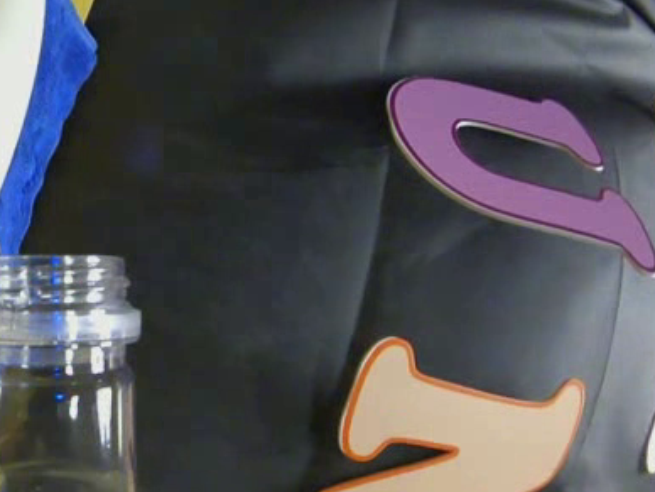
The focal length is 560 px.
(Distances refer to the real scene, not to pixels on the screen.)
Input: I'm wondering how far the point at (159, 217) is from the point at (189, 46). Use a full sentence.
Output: The Euclidean distance from the point at (189, 46) to the point at (159, 217) measures 21.0 centimeters.
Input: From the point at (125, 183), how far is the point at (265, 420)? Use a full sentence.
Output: The 3D distance between the point at (125, 183) and the point at (265, 420) comes to 28.7 centimeters.
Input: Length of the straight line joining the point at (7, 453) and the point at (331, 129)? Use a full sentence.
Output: Between the point at (7, 453) and the point at (331, 129), the distance is 50.6 centimeters.
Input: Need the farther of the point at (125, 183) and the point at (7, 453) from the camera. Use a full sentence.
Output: In this photo, of the point at (125, 183) and the point at (7, 453), the more distant one is the point at (125, 183).
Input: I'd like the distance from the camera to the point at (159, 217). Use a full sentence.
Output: By my estimate, the point at (159, 217) is 48.6 centimeters from the camera.
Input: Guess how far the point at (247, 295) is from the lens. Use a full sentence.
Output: The estimated depth of the point at (247, 295) from the camera is 49.7 centimeters.
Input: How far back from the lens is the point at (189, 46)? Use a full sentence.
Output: Measured from the camera, the point at (189, 46) is 51.8 centimeters away.
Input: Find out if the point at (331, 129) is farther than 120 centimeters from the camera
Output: No
